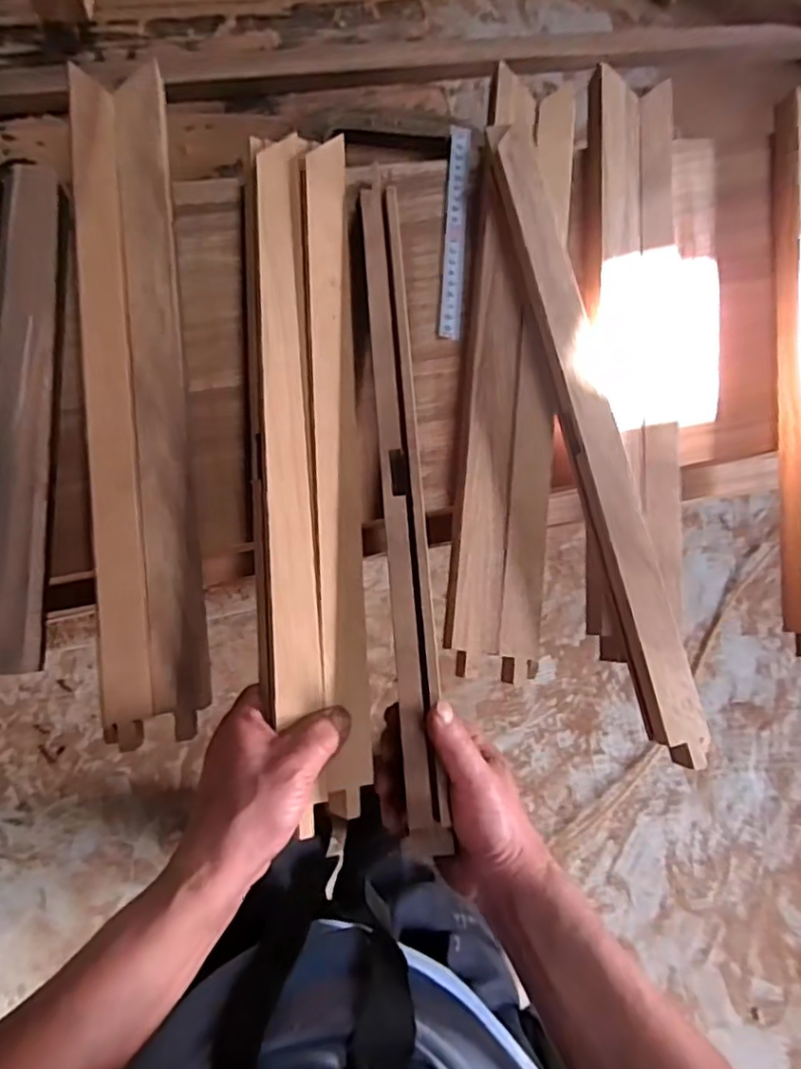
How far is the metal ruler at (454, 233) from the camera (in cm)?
53.1
